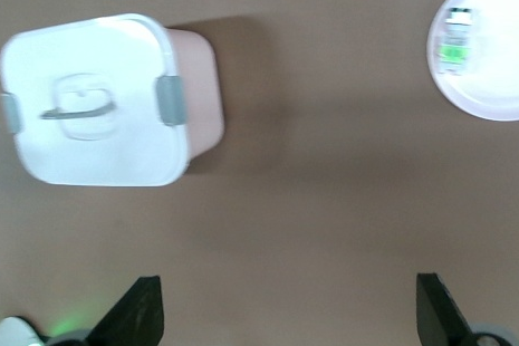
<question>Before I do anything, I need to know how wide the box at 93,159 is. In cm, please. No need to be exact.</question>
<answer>Roughly 24 cm.</answer>
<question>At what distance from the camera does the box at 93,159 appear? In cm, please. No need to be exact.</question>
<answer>Roughly 64 cm.</answer>
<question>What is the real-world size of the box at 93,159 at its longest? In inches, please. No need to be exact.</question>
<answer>Roughly 13 in.</answer>
